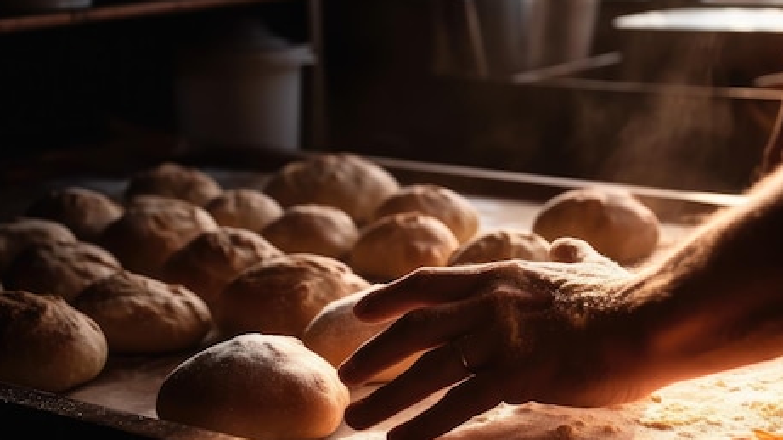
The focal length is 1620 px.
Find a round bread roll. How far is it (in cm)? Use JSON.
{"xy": [257, 391], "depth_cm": 94.0}
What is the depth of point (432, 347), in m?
0.893
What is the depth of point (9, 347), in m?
1.026
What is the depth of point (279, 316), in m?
1.110
